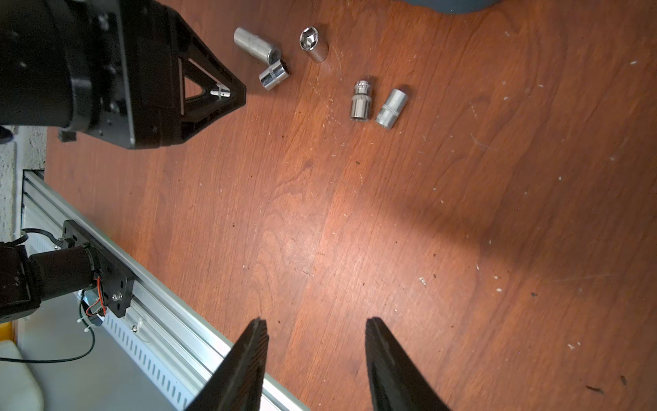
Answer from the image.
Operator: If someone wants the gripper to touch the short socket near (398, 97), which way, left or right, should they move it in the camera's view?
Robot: right
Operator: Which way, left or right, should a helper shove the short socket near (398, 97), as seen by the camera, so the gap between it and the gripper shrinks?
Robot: left
